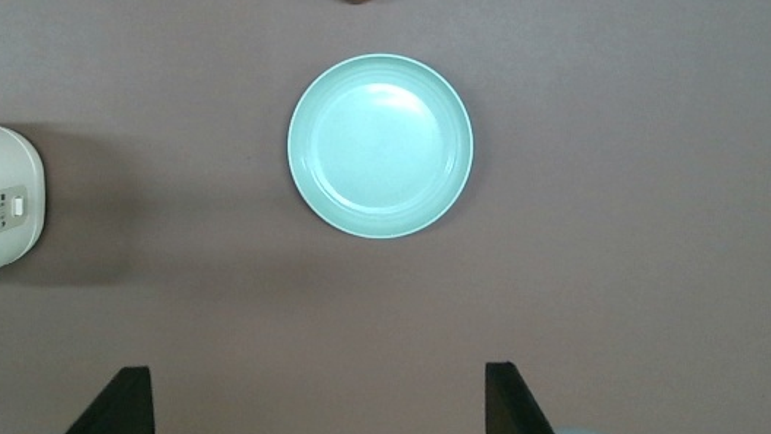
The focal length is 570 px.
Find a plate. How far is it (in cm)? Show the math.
Location: (380, 146)
Edges: (288, 146), (473, 146)
Apparent size = 473 - 288 = 185 px
True size ~ 19.8 cm
Depth = focal length * true size / apparent size = 570 * 19.8 / 185 = 61.0 cm
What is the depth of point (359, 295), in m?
0.644
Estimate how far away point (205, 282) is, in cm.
64.9
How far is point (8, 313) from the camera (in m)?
0.662
